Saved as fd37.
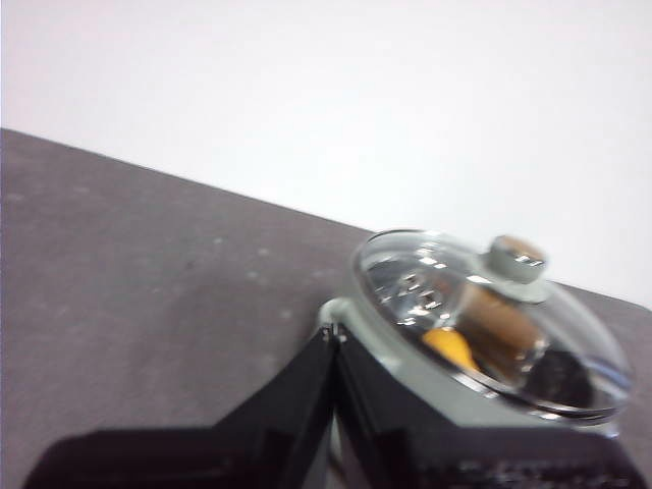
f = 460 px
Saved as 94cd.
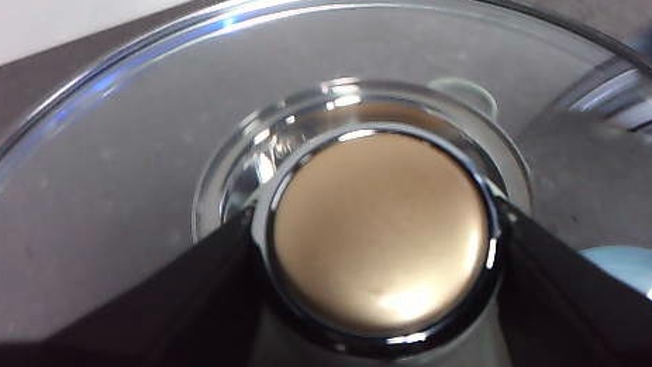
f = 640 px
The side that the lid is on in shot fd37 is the right.
